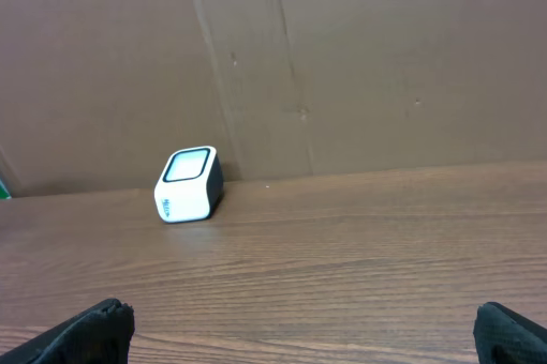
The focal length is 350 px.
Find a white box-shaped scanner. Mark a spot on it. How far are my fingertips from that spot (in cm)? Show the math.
Where the fingertips would meet: at (309, 318), depth ≈ 9.5 cm
White box-shaped scanner: at (188, 192), depth ≈ 54.9 cm
Forward = object depth - fingertip depth = 54.9 - 9.5 = 45.4 cm
Right of the fingertips ≈ -19.2 cm
Down from the fingertips ≈ -3.3 cm
Distance = sqrt(forward^2 + right^2 + down^2) = sqrt(45.4^2 + (-19.2)^2 + (-3.3)^2) = 49.4 cm
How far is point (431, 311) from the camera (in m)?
0.32
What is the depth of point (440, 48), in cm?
51.9
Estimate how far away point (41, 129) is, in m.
0.77
